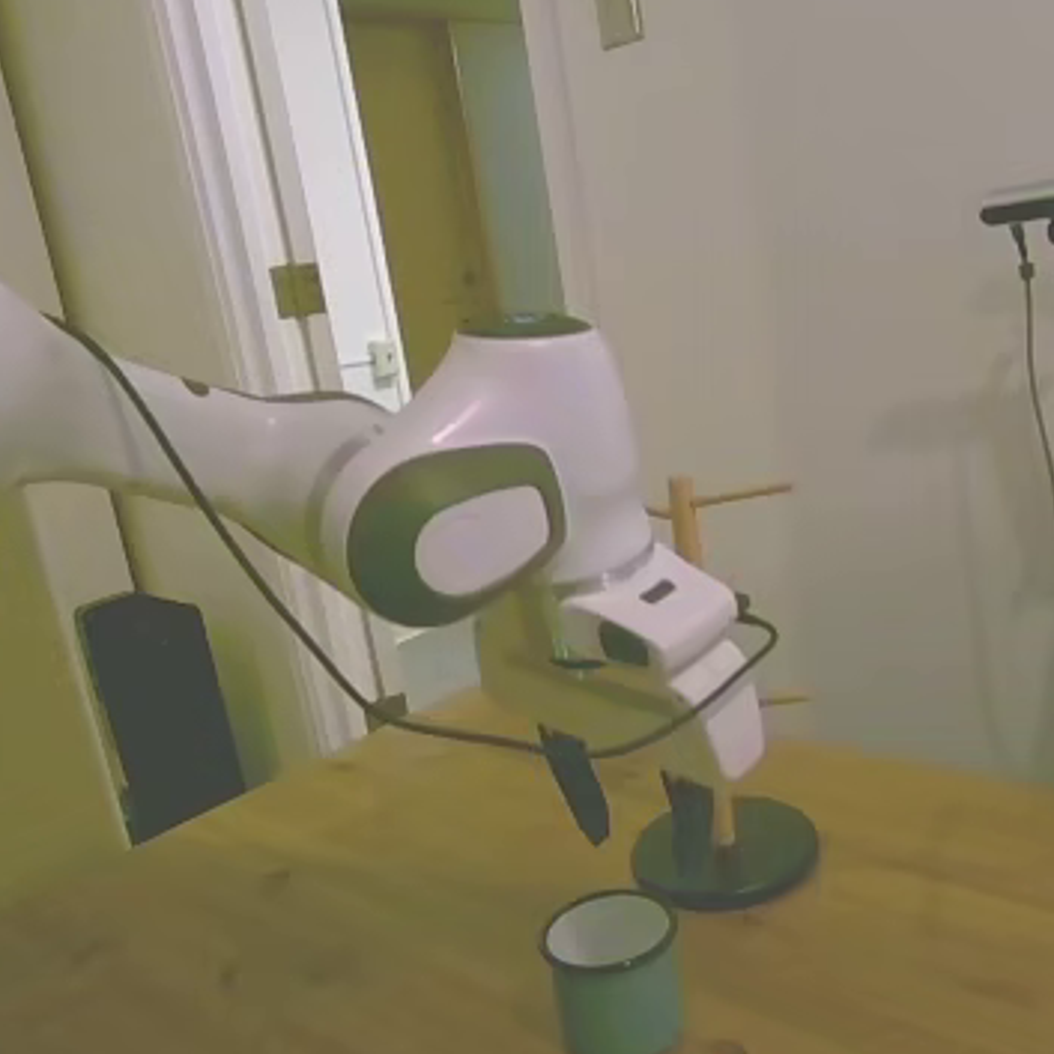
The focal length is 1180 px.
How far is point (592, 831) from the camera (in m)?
0.755
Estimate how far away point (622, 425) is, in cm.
60.6
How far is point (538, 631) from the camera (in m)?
0.635
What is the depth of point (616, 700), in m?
0.661
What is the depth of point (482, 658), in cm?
73.4
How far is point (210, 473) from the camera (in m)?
0.590
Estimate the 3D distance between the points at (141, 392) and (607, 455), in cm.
22.3
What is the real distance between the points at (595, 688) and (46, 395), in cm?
32.5
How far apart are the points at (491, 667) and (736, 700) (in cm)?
18.3
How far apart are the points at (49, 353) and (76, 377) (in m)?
0.055
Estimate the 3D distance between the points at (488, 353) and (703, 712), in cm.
21.1
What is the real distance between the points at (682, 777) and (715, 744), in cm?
5.8
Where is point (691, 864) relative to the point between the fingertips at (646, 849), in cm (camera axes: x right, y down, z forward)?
2.8, 0.0, -3.5
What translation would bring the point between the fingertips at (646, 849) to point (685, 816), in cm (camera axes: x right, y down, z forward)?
2.4, -3.5, -6.0
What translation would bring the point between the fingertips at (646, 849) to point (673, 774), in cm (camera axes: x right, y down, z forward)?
1.7, -6.2, -7.3
